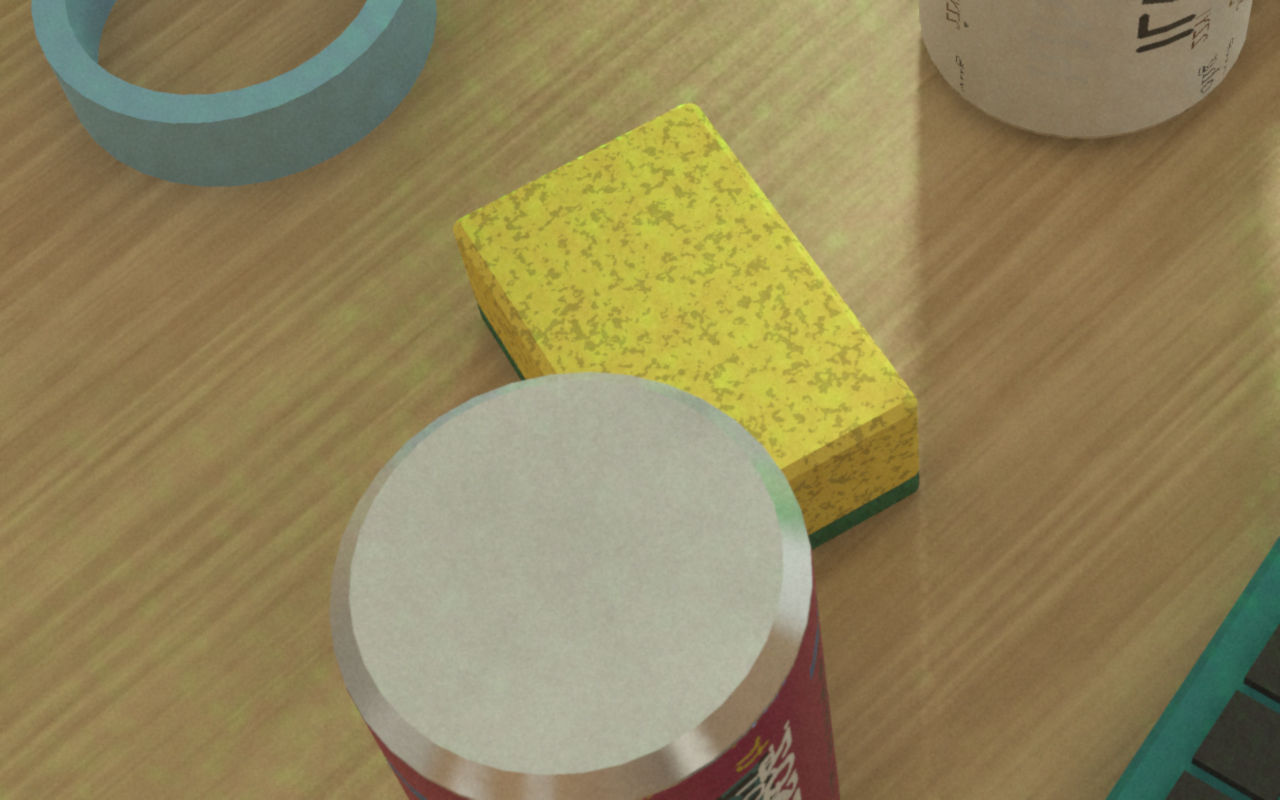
Looking at this photo, what's the depth of the sponge at pixel (697, 309) in cm?
Answer:
~45.1 centimeters
Of the two, the spot at pixel (415, 519) and the spot at pixel (1060, 51), which one is farther back?
Answer:
the spot at pixel (1060, 51)
Quick one: depth of the spot at pixel (1113, 348) in cm?
Answer:
~47.5 centimeters
